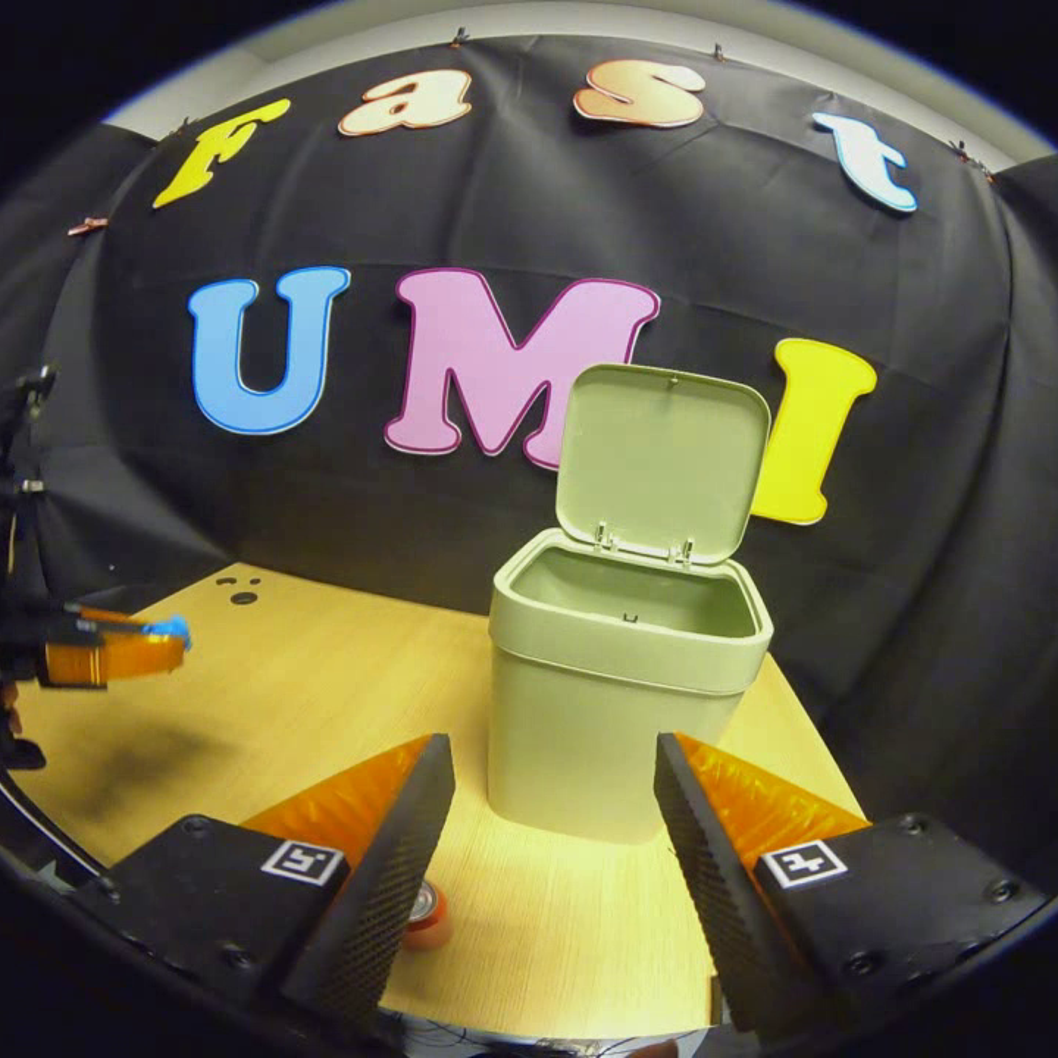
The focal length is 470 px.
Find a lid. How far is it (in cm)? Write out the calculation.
Position in the image: (663, 428)
Edges: (562, 443), (757, 481)
Apparent size = √((757 − 562)² + (481 − 443)²) = 199 px
Physical size ≈ 19.2 cm
Distance from the camera = focal length × physical size / apparent size = 470 × 19.2 / 199 = 45.3 cm
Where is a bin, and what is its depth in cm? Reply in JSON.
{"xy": [644, 541], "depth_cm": 46.9}
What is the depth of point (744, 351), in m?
0.528
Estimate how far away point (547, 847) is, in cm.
35.7
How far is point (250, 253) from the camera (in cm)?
45.9
